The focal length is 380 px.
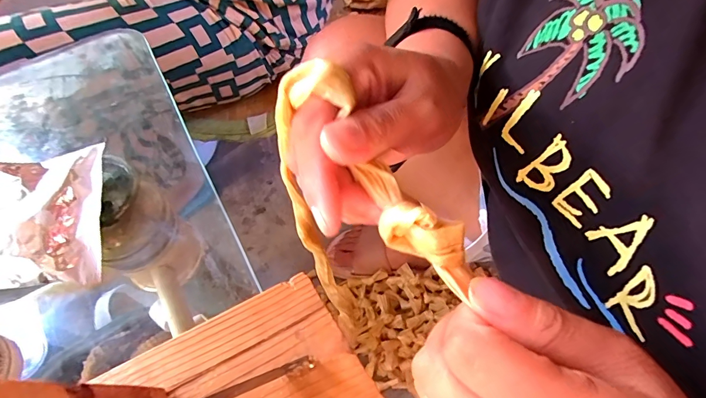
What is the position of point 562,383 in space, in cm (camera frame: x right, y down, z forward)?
(6.5, 5.8, 12.0)

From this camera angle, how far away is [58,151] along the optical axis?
0.315 metres

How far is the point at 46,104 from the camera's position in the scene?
0.333 metres

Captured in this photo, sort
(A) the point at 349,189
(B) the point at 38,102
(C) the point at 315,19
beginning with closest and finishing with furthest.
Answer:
(A) the point at 349,189
(B) the point at 38,102
(C) the point at 315,19

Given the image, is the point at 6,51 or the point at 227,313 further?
the point at 6,51

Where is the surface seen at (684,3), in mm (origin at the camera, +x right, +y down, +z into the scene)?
(149, -88, 172)

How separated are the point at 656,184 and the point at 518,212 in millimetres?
87

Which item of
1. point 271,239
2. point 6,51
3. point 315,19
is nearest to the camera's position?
point 6,51

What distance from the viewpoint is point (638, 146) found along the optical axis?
7.69 inches

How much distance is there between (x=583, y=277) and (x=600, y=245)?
0.023 m

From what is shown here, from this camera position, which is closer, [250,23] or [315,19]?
[250,23]

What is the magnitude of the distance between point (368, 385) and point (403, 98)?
14.0 centimetres

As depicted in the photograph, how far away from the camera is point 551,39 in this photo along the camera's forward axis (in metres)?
0.220

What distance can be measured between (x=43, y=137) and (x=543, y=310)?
1.254 ft

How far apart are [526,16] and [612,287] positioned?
168 mm

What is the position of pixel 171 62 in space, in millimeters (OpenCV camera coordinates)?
(-225, -169, 476)

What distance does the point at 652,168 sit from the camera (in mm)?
192

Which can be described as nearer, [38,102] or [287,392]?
[287,392]

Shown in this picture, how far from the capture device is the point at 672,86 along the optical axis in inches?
7.06

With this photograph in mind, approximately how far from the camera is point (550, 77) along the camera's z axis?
0.732ft

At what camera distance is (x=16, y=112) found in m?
0.334

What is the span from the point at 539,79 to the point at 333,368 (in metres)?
0.200

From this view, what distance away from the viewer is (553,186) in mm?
245
